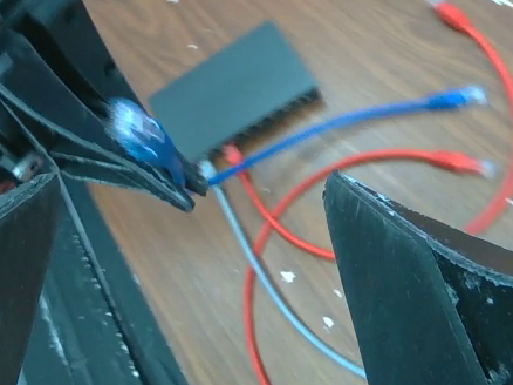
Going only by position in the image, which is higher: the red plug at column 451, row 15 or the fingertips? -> the red plug at column 451, row 15
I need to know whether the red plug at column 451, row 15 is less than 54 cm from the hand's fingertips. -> yes
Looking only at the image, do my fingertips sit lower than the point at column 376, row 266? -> no
